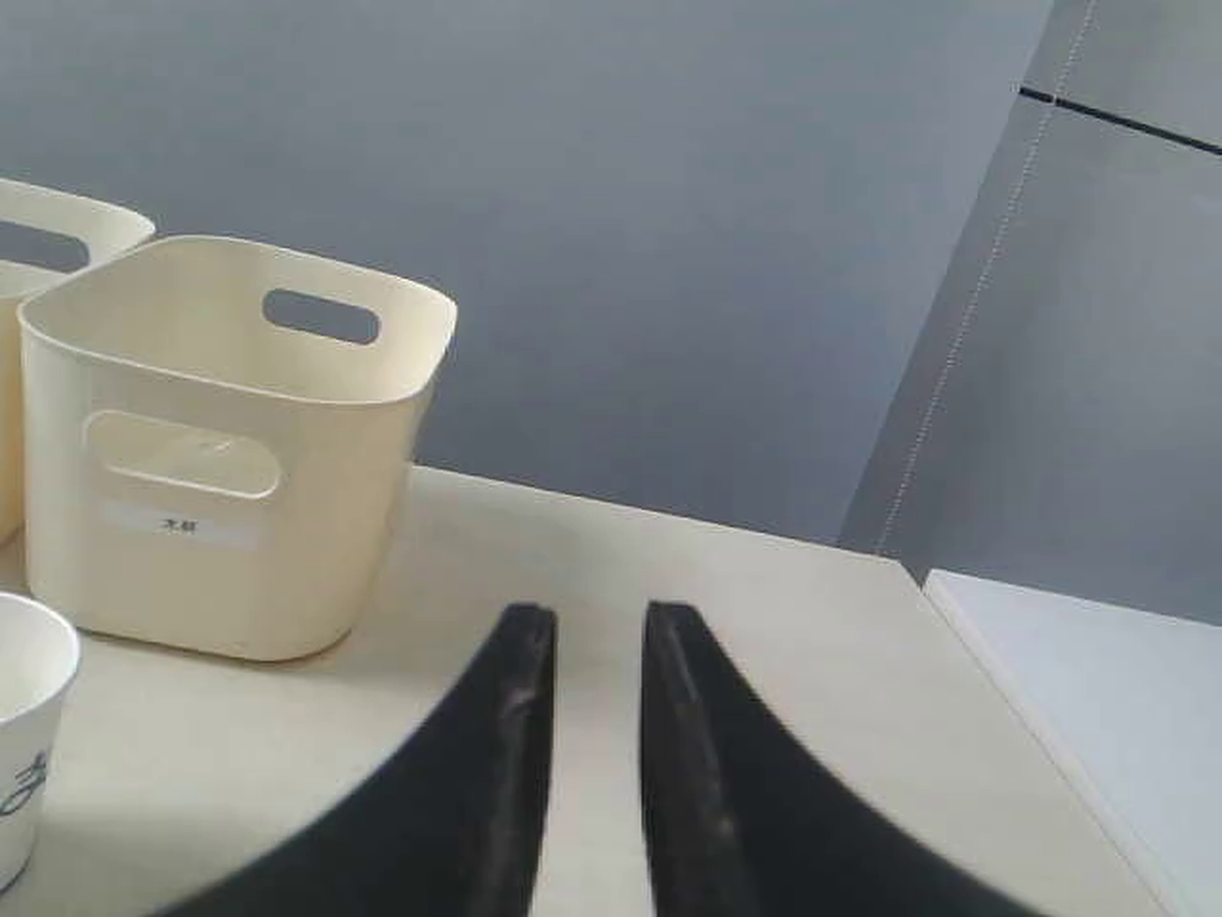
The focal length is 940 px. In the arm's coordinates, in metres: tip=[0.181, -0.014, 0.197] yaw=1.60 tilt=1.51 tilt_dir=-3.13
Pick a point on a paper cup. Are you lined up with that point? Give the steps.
Paper cup: at (41, 648)
Spot straight below the gripper: below the picture
Offset right in the picture ≈ -0.158 m
Offset up in the picture ≈ 0.171 m
Picture right, in the arm's axes = (cos(yaw), sin(yaw)) = (cos(1.60), sin(1.60)) = (-0.029, 1.000)
Picture up, in the arm's axes = (-sin(yaw), cos(yaw)) = (-1.000, -0.029)
Move = offset right × picture right + offset up × picture up = -0.158 × (-0.029, 1.000) + 0.171 × (-1.000, -0.029) = (-0.166, -0.163) m
Target = tip + move = (0.181, -0.014) + (-0.166, -0.163) = (0.015, -0.177) m
Distance to move = √((-0.166)² + (-0.163)²) = 0.233 m
Lined up (within 0.02 m)? 0.233 ≥ 0.02, so no
